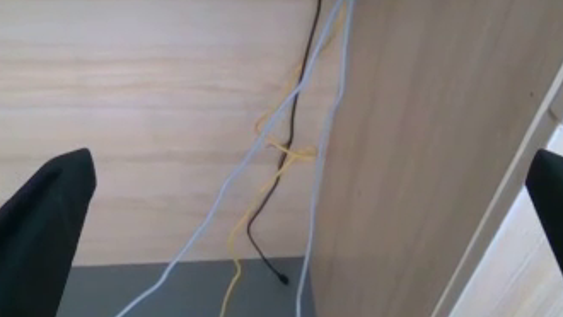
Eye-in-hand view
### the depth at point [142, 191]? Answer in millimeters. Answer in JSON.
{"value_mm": 1030}

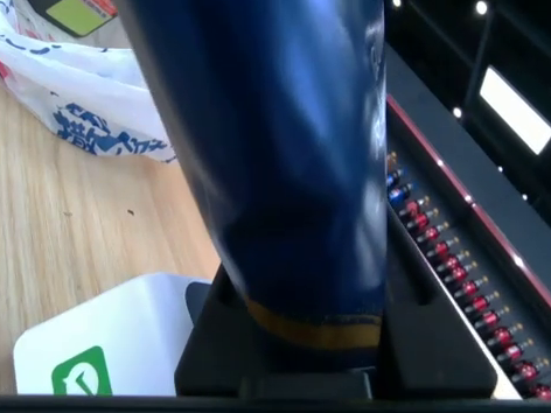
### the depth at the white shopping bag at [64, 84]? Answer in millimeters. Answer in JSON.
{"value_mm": 197}

